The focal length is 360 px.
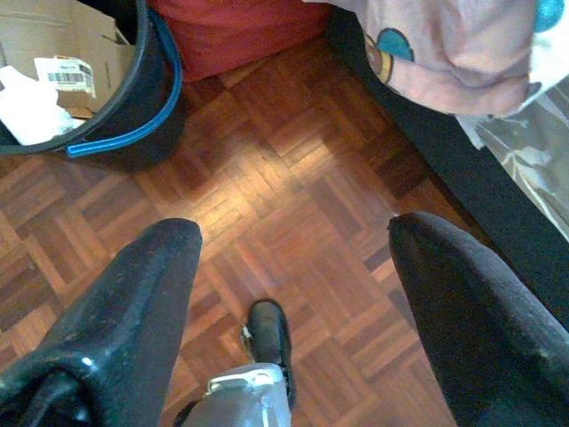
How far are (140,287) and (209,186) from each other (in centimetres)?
61.4

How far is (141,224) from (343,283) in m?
0.387

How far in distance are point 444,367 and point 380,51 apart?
35.6 cm

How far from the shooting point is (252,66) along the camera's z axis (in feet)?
2.225

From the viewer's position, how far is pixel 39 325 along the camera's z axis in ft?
2.134

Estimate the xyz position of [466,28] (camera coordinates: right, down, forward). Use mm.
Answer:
(143, -139, 270)

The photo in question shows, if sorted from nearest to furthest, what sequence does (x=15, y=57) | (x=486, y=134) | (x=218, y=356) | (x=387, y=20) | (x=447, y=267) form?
(x=447, y=267)
(x=387, y=20)
(x=486, y=134)
(x=15, y=57)
(x=218, y=356)

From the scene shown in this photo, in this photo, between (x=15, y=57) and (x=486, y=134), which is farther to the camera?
(x=15, y=57)

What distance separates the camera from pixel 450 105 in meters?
0.329

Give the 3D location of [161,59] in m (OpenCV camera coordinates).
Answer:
(-0.149, -0.187, 0.441)

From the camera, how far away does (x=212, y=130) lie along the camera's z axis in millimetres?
672

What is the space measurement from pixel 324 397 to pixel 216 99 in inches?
22.94

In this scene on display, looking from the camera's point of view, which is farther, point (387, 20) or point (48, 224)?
point (48, 224)

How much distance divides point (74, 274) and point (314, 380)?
0.481 meters

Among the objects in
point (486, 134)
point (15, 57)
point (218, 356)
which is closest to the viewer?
point (486, 134)

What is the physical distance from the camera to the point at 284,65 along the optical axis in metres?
0.676

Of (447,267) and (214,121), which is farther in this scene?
(214,121)

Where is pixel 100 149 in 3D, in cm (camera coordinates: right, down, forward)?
(-20.0, -6.6, 39.5)

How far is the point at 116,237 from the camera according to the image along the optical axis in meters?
0.660

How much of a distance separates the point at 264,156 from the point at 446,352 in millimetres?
609

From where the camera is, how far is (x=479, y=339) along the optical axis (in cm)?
6.4

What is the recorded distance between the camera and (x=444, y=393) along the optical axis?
0.251ft

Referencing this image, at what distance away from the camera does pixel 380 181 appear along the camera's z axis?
65.6 cm
